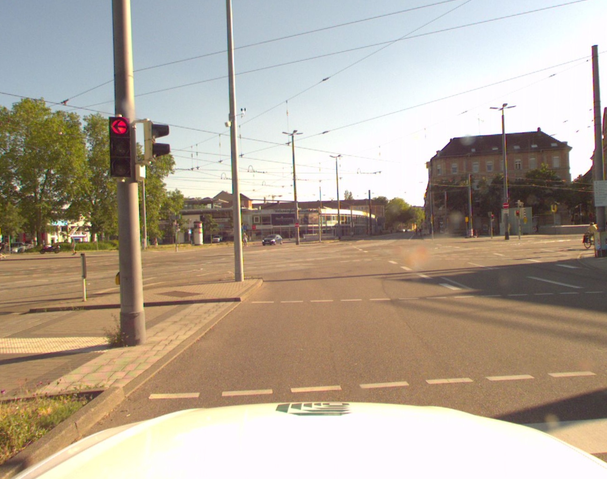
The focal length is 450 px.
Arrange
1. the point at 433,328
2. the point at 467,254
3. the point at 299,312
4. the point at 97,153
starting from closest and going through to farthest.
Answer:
the point at 433,328 → the point at 299,312 → the point at 467,254 → the point at 97,153

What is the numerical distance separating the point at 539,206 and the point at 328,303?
80175 mm

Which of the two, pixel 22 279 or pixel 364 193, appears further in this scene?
pixel 364 193

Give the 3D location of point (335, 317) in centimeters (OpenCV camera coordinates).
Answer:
(59, 141, 828)

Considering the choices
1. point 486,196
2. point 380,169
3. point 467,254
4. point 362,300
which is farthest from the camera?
point 486,196

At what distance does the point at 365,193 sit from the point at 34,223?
44466 millimetres

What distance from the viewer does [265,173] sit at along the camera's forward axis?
27966mm

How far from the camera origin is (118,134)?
238 inches

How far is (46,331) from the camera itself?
7790mm

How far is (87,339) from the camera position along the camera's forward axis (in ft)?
22.6

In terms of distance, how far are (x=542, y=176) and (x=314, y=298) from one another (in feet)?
249

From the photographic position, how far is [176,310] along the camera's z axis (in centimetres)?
922

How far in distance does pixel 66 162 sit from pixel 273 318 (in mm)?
57350

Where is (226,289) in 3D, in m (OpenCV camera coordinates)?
(-2.02, 1.28, 11.82)

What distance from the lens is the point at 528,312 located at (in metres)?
8.48

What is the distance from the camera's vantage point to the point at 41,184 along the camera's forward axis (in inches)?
2392

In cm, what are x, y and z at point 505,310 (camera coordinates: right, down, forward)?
(399, 137, 883)

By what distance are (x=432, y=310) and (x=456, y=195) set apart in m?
73.5

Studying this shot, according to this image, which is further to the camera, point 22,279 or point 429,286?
point 22,279

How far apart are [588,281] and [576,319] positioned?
22.4ft

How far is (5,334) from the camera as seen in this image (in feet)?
25.2

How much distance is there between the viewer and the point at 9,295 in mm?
13396

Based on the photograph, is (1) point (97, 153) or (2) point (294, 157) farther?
(1) point (97, 153)
